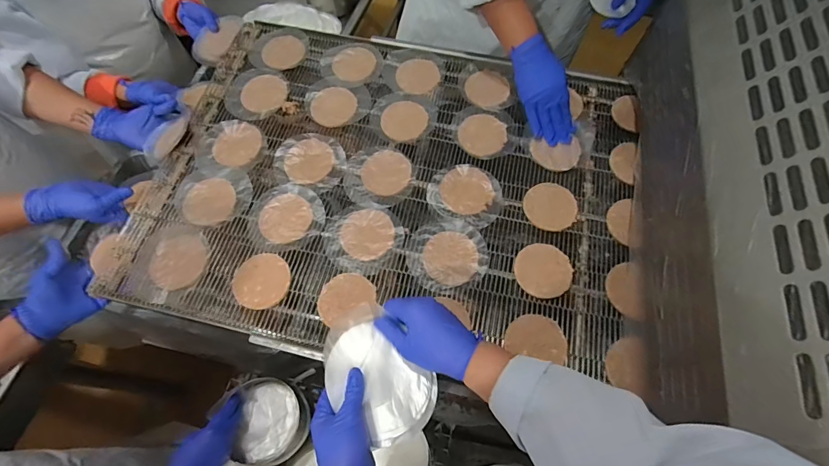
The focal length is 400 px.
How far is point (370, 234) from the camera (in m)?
0.633
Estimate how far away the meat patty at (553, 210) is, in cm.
66.1
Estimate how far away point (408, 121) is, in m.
0.731
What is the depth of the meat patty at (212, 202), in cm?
66.4
